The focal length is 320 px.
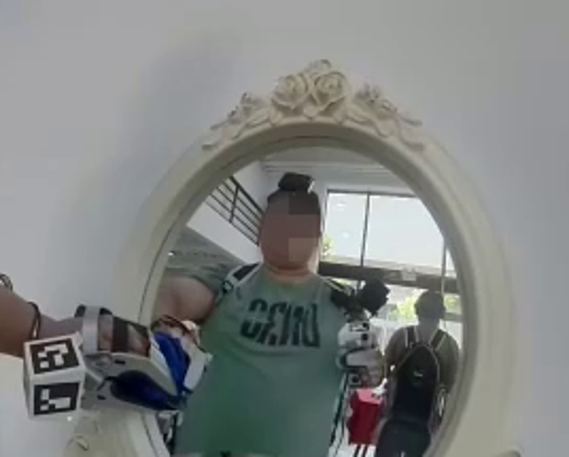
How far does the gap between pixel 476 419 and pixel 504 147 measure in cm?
30.2

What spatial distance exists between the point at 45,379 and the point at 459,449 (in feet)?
1.45

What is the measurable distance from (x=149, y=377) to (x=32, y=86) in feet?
3.05

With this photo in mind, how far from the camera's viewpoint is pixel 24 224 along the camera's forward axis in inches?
22.79

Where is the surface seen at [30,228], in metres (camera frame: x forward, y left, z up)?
(0.567, 0.541, 0.022)

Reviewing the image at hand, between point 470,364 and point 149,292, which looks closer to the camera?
point 470,364

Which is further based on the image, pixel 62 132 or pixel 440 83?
pixel 62 132

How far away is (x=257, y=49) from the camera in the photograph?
499mm

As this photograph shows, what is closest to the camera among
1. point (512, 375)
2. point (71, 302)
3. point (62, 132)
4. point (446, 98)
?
point (512, 375)

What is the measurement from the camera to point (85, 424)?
0.39 meters

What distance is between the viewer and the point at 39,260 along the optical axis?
1.744ft

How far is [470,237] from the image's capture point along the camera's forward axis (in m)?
0.34

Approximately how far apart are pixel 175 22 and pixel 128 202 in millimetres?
397

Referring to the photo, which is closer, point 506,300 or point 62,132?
point 506,300

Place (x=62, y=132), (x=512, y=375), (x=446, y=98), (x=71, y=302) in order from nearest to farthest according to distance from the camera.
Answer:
(x=512, y=375)
(x=446, y=98)
(x=71, y=302)
(x=62, y=132)

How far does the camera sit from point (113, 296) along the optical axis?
1.449ft

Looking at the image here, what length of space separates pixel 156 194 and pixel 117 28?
0.52 meters

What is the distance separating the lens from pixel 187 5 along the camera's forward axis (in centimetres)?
60.6

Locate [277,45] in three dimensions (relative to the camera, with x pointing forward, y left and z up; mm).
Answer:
(488, 4, 284)

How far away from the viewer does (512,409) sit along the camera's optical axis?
276mm

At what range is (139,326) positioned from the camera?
389 mm

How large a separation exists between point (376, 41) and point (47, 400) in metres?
0.61

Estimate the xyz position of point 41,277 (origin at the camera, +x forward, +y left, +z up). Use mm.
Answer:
(516, 475, -80)
